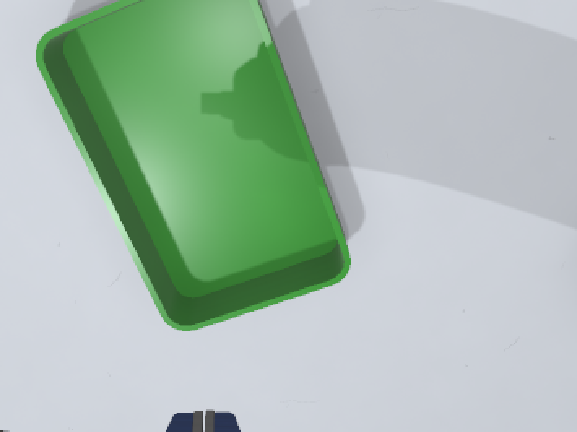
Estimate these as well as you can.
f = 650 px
To center the surface at (255,130) on the tool axis, the gripper moves 24 mm right and 6 mm up.
With the gripper as reference, the tray at (197,146) sits to the left.
Lining my fingers up with the surface at (64,59) takes a sideways move of 95 mm left.
